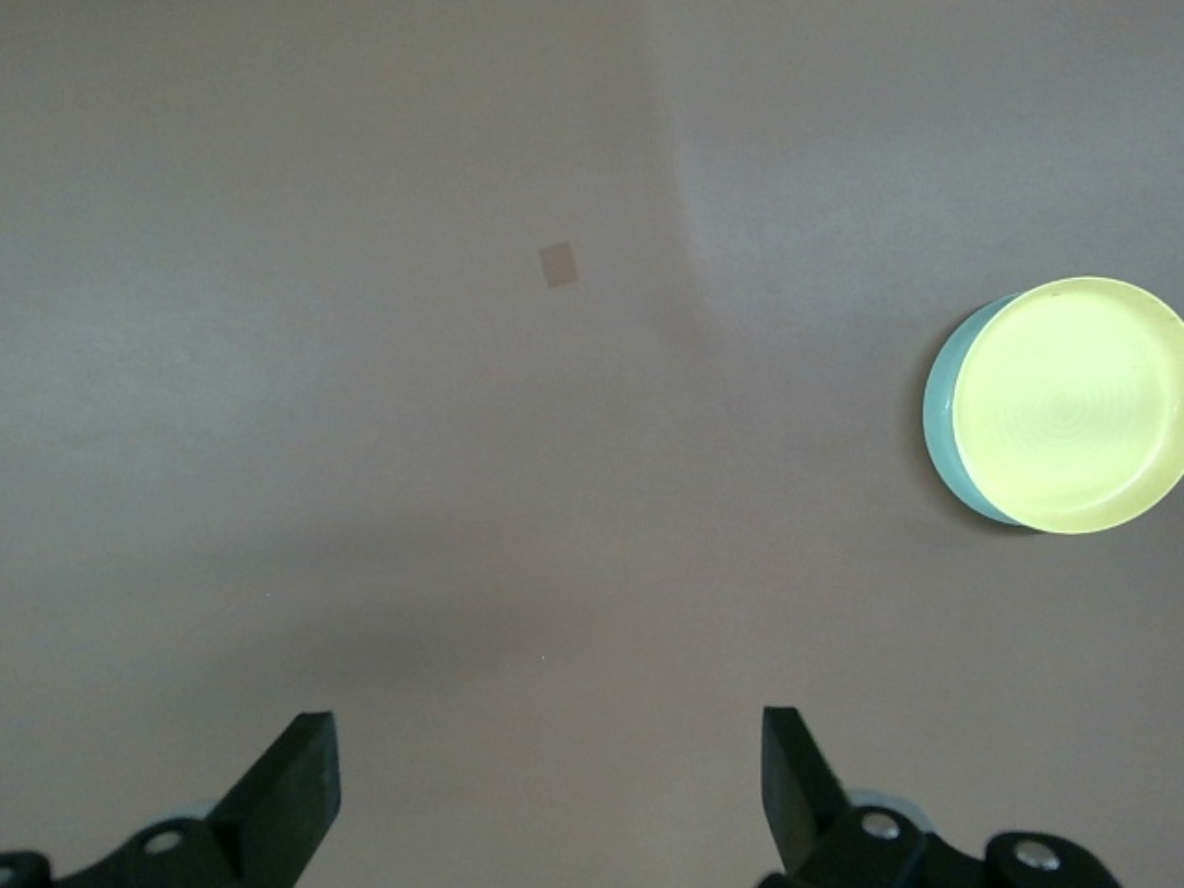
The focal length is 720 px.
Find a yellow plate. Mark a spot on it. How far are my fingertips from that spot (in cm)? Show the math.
Where the fingertips would meet: at (552, 723), depth ≈ 16.4 cm
Yellow plate: at (1070, 380), depth ≈ 53.3 cm
Ahead = object depth - fingertip depth = 53.3 - 16.4 = 36.9 cm
Right of the fingertips ≈ 36.5 cm
Down from the fingertips ≈ -11.6 cm
Total distance = √(ahead² + right² + down²) = √(36.9² + 36.5² + (-11.6)²) = 53.2 cm
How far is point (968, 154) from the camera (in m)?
0.527
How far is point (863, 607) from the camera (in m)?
0.564
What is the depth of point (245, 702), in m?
0.573
